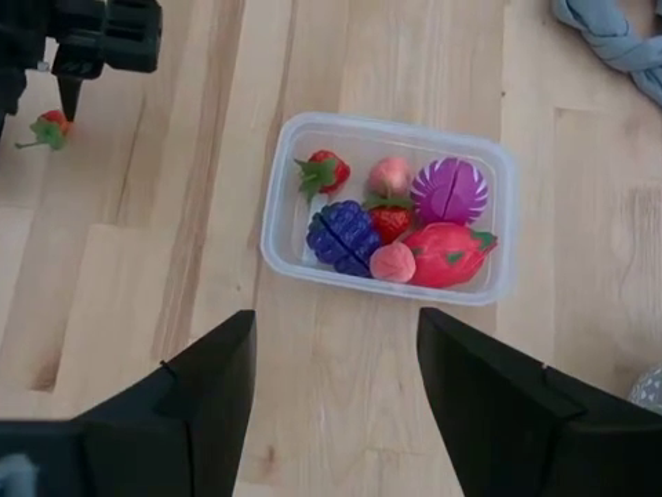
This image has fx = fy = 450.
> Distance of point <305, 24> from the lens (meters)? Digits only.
0.398
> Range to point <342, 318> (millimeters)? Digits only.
346
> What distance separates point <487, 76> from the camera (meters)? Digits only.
0.404
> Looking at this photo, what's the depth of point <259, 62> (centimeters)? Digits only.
38.5
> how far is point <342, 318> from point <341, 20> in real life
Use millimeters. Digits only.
265
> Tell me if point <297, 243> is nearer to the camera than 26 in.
yes
